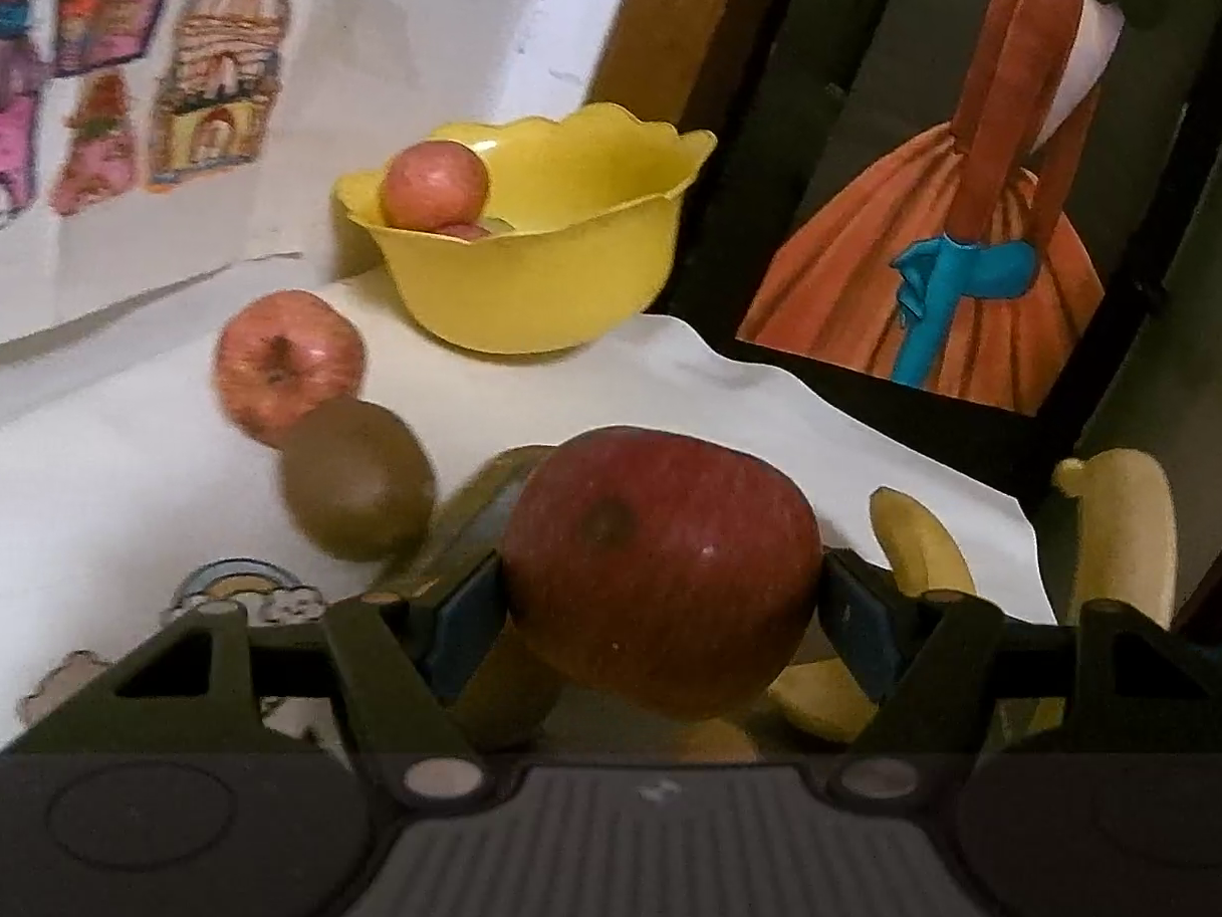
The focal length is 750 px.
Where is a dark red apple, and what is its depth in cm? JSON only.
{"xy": [664, 561], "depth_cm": 12.4}
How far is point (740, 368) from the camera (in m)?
0.55
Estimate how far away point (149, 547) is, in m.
0.21
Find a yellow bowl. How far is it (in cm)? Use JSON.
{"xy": [585, 190], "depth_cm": 49.8}
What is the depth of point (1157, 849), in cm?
4.2
